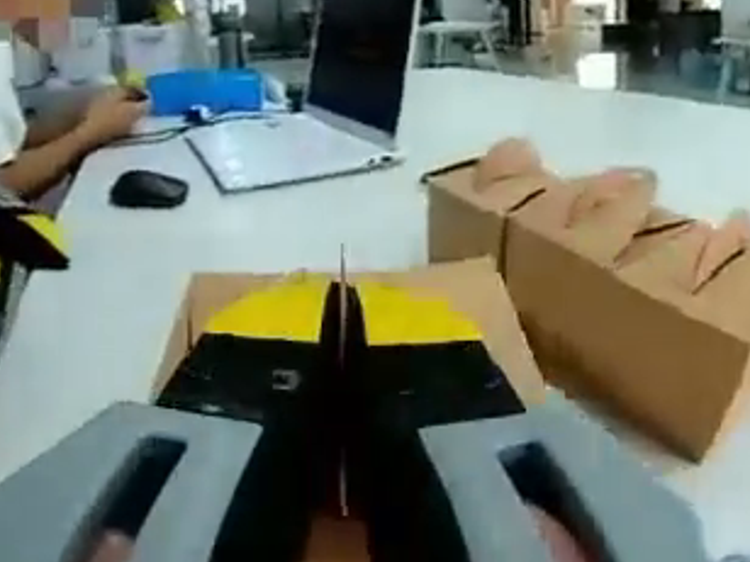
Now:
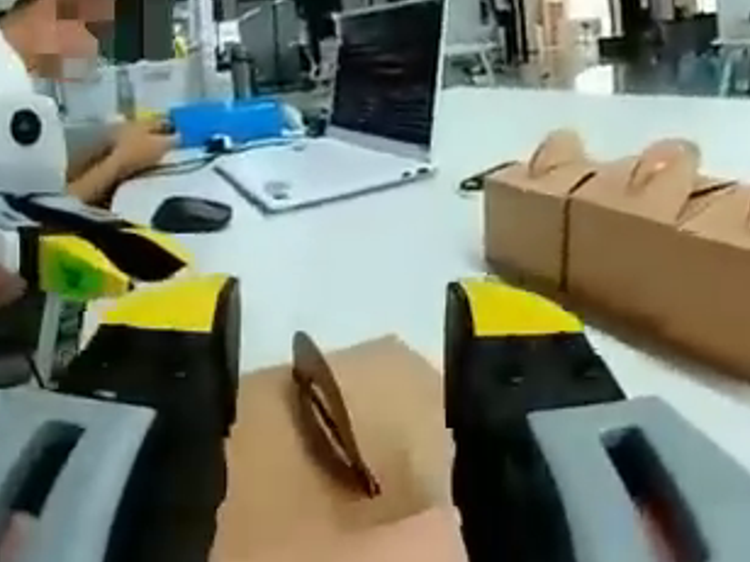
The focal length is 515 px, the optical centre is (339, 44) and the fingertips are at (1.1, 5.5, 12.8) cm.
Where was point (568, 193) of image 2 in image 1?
[508, 211]
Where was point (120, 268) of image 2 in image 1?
out of view
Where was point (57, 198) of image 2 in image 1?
out of view
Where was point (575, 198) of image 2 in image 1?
[513, 218]
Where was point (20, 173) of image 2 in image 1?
out of view
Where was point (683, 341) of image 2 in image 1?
[609, 391]
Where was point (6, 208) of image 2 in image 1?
out of view
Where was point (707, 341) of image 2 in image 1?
[635, 398]
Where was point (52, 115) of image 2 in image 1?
out of view
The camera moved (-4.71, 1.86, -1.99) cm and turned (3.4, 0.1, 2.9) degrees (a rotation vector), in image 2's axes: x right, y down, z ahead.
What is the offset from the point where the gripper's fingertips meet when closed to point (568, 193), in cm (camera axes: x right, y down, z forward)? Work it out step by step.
Match in image 1: (508, 211)
Lens distortion: too large to triangulate
Estimated depth ≈ 34.0 cm
Right of the camera ≈ 16.8 cm
Down from the camera ≈ 11.0 cm
Offset = (right, down, depth) - fingertips = (16.8, 11.0, 34.0) - (1.1, 5.5, 12.8) = (15.7, 5.5, 21.2) cm
Between the fingers? no
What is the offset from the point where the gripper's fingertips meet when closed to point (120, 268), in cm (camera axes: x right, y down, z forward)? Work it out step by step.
Match in image 1: out of view, so can't triangulate
Estimated depth ≈ 24.4 cm
Right of the camera ≈ -12.0 cm
Down from the camera ≈ 12.3 cm
Offset = (right, down, depth) - fingertips = (-12.0, 12.3, 24.4) - (1.1, 5.5, 12.8) = (-13.1, 6.8, 11.6) cm
Between the fingers? no
